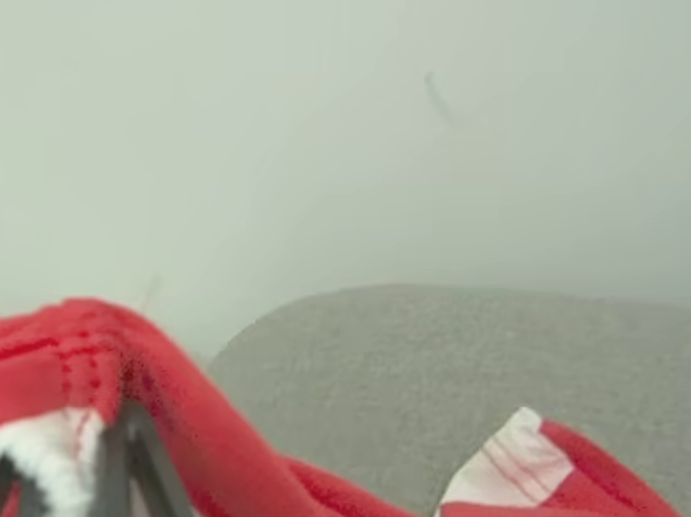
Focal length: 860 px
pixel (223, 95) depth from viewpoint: 49.9 centimetres
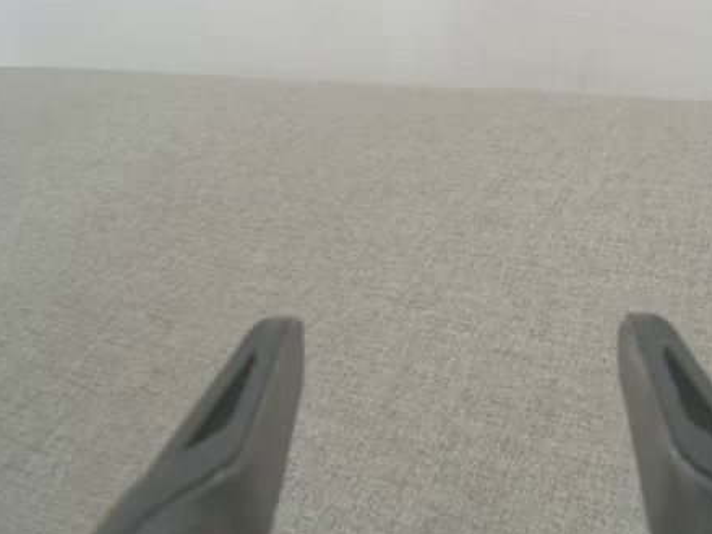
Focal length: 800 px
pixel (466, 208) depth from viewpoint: 26.4 centimetres
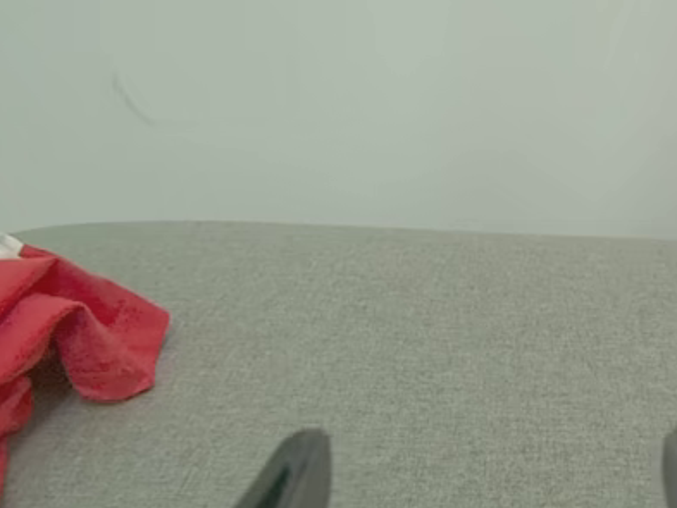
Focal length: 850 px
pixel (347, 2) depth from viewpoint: 54.5 centimetres
